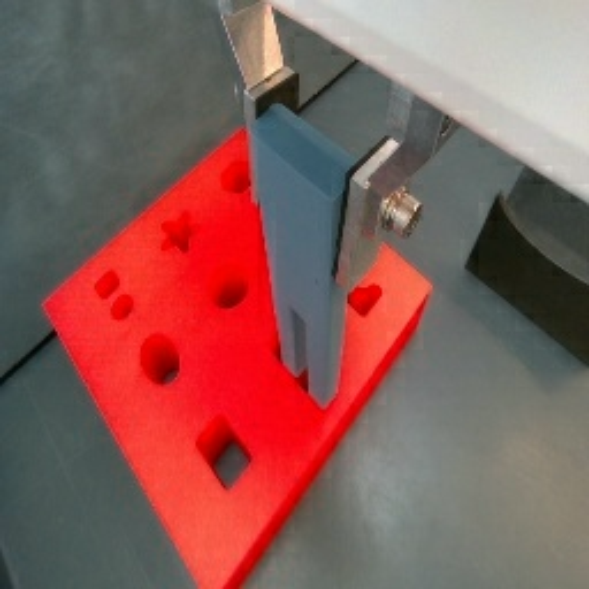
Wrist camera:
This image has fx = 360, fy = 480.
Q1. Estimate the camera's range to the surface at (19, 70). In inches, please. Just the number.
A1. 12.2

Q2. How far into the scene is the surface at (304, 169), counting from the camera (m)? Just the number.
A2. 0.117

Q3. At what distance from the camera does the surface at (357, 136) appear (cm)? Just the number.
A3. 43.2

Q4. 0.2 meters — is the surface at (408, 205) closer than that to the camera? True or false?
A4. true

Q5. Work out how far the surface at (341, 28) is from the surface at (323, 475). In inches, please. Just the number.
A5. 9.7

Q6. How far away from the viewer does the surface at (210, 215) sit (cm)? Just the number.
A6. 32.7

